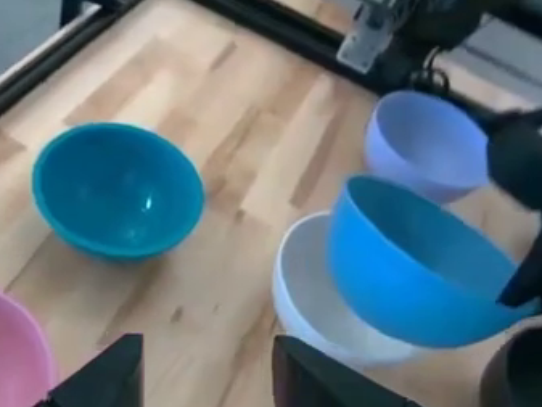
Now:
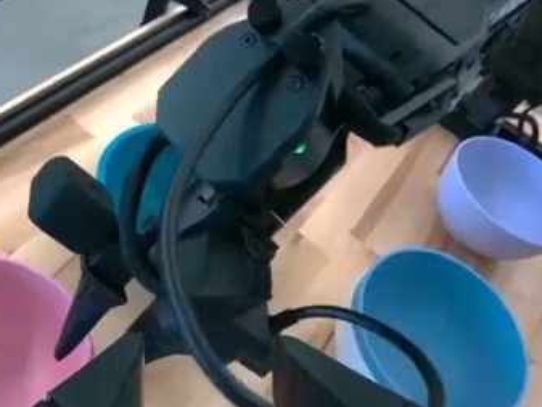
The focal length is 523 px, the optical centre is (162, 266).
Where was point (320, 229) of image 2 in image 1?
[260, 203]
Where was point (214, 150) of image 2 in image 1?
moved
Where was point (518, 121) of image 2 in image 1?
[428, 74]
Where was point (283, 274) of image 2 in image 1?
[233, 251]
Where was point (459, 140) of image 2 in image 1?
[378, 98]
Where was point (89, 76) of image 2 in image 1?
[14, 87]
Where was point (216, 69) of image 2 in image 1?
moved
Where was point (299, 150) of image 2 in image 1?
moved
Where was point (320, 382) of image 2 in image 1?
on the gripper
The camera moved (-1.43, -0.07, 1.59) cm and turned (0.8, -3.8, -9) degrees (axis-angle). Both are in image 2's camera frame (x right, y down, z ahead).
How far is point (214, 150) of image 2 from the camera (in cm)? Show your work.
Same point in image 1: it moved, so can't triangulate
Depth ≈ 22.4 cm
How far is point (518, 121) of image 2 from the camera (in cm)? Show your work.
Same point in image 1: (428, 74)
Lens distortion: too large to triangulate
Depth ≈ 67.6 cm
